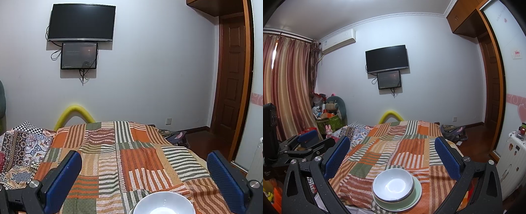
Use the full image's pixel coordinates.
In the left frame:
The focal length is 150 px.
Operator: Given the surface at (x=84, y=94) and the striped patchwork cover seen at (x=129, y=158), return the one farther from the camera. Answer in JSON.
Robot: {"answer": "surface at (x=84, y=94)"}
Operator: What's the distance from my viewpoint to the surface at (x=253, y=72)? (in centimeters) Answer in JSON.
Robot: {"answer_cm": 107.9}
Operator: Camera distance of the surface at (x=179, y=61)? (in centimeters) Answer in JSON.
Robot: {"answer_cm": 200.6}
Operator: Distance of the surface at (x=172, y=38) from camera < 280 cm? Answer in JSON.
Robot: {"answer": true}
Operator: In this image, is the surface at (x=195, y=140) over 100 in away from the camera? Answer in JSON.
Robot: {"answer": false}
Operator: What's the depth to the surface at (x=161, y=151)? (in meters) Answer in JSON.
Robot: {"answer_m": 0.684}
